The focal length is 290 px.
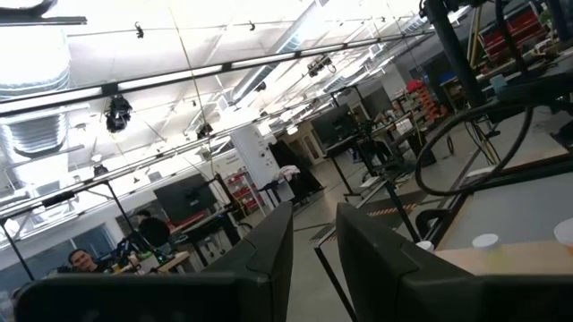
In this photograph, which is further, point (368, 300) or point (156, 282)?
point (368, 300)

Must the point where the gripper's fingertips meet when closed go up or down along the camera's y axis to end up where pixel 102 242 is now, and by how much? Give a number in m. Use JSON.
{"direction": "down", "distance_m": 1.139}

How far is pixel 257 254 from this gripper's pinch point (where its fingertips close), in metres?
0.047

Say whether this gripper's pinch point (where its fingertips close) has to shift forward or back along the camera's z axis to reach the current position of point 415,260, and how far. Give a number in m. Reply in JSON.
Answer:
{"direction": "back", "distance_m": 0.046}

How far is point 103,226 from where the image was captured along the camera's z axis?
4.287 m

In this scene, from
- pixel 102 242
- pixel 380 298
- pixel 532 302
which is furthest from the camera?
pixel 102 242

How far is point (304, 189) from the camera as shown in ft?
15.785

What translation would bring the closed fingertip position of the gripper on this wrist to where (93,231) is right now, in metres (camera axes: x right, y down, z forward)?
(-2.889, 0.973, 4.120)

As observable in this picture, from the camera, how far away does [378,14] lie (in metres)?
4.460

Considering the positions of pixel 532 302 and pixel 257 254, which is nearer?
pixel 532 302

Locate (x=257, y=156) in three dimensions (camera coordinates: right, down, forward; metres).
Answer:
(-0.532, -0.117, 4.900)

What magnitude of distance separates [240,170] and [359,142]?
2.012 metres

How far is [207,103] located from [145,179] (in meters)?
1.543

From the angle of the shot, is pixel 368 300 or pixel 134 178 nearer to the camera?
pixel 368 300

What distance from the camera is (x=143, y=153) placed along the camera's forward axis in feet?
15.036

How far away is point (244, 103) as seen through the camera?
470.6 cm

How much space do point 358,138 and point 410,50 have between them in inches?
87.99

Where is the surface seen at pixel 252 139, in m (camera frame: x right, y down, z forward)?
(-0.611, -0.406, 4.921)

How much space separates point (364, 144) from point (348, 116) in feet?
1.398

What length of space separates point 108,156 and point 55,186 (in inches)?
31.01

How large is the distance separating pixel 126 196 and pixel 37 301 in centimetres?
503.5

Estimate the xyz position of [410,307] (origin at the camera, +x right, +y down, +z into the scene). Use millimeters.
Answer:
(23, 27, 54)

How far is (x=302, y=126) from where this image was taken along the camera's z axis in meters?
5.007

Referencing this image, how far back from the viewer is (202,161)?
188.55 inches

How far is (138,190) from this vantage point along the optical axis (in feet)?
14.714

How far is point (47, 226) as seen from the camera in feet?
12.811

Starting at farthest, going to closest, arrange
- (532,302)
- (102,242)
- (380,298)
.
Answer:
(102,242)
(380,298)
(532,302)
